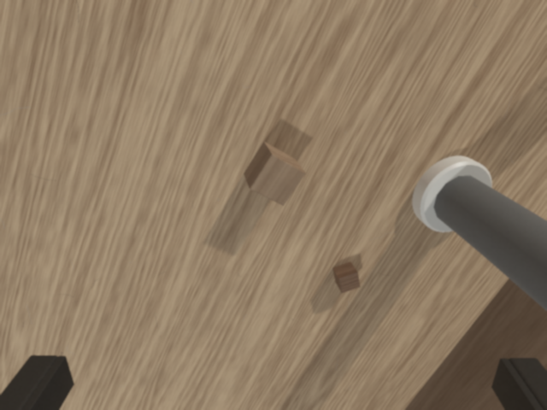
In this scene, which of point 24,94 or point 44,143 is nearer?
point 24,94

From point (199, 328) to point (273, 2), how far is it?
0.36 m

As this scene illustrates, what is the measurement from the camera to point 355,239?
1.500ft

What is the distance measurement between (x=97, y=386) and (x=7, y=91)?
1.160 ft

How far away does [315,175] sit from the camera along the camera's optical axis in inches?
16.01

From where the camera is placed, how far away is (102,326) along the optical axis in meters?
0.43

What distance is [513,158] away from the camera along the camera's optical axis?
454 mm

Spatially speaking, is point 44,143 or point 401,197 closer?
point 44,143

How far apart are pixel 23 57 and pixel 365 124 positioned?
0.30 m

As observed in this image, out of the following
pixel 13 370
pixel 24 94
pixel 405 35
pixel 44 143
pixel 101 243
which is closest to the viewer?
pixel 24 94

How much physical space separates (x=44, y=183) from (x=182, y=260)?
0.499 feet

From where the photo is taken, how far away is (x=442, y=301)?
542 millimetres

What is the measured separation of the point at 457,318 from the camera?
56.6 cm

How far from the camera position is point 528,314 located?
61.7cm

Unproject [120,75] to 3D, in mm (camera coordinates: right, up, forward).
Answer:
(-128, 108, 323)

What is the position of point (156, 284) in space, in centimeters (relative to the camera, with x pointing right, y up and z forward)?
(-12.8, -8.7, 42.5)

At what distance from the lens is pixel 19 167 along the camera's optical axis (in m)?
0.34
